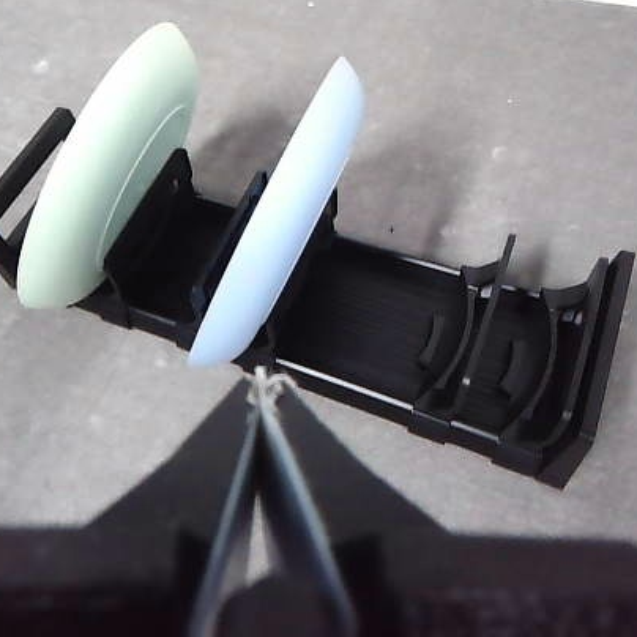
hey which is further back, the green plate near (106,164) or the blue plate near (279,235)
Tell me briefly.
That's the green plate.

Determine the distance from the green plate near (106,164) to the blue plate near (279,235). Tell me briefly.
Straight line: 11 centimeters.

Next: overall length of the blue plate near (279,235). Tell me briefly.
About 16 centimeters.

